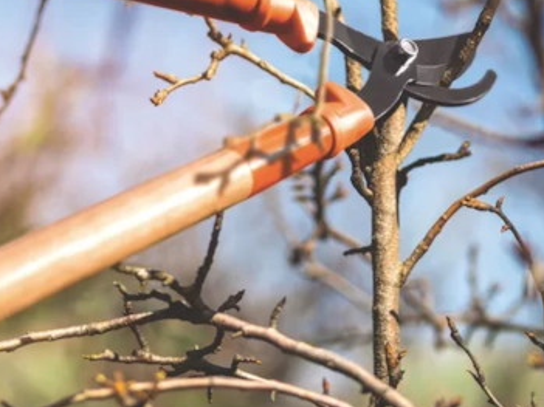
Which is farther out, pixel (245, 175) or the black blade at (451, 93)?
the black blade at (451, 93)
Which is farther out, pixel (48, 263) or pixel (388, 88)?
pixel (388, 88)
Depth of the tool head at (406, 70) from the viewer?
87.1cm
